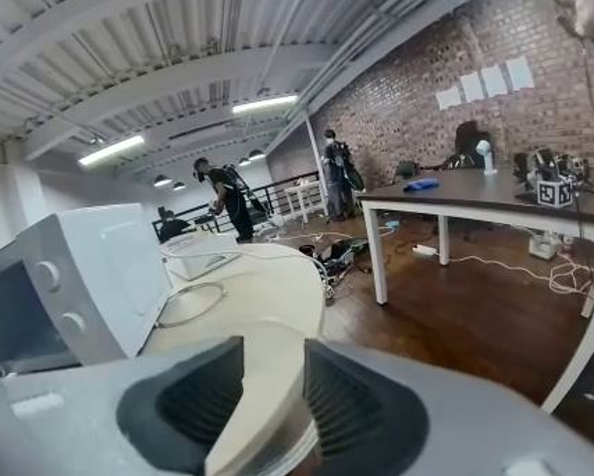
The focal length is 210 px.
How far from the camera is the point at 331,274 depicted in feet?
6.032

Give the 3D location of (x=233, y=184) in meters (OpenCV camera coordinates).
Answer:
(-0.769, -0.657, 2.420)

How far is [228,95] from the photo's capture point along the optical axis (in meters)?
3.431

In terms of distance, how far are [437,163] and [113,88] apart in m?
4.255

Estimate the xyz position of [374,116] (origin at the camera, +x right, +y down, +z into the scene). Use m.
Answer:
(1.243, -1.879, 2.944)

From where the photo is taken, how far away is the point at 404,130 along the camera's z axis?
2.588 meters

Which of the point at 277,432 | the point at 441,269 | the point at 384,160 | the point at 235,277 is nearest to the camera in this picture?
the point at 277,432

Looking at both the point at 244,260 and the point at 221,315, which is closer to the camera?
the point at 221,315

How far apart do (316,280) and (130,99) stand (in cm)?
320.1

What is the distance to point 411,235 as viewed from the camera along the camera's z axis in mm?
2159

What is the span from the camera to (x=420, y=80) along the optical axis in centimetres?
202.5

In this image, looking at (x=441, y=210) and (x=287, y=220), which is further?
(x=287, y=220)

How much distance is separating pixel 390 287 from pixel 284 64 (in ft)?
10.105

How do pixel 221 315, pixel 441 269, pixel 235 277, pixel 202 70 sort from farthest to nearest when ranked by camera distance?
pixel 202 70 → pixel 441 269 → pixel 235 277 → pixel 221 315

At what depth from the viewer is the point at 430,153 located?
7.776 ft

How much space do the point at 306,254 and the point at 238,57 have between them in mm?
2748

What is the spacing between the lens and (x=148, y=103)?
255.9 cm

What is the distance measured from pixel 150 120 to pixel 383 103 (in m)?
4.059

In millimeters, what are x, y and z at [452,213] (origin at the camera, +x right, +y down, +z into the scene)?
(543, -83, 651)

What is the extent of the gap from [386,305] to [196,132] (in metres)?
4.696

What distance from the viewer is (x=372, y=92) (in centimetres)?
277.0

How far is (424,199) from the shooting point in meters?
0.749
